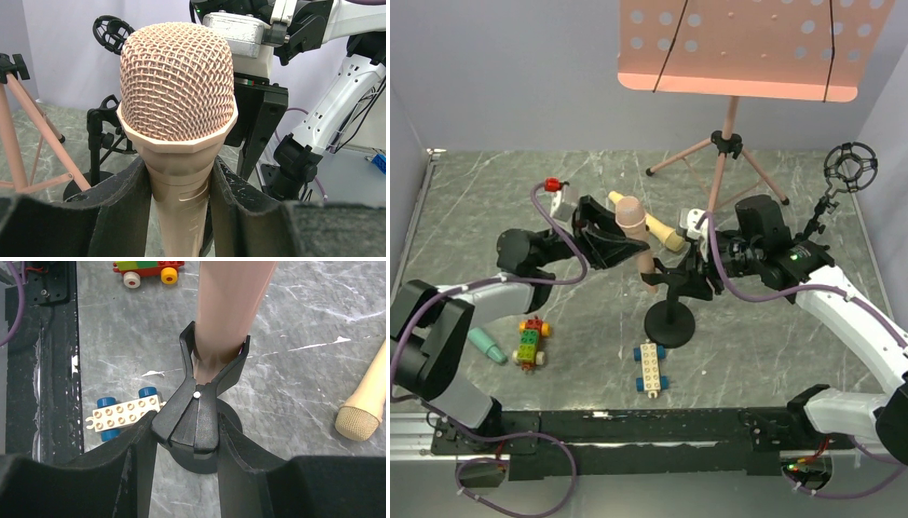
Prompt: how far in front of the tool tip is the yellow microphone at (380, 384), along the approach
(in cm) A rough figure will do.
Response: 12

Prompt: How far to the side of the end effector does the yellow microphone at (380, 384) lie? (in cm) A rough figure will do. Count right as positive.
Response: 25

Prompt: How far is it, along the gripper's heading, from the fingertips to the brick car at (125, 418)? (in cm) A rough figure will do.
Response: 10

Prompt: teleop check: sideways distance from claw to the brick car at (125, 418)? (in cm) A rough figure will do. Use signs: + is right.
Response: -9

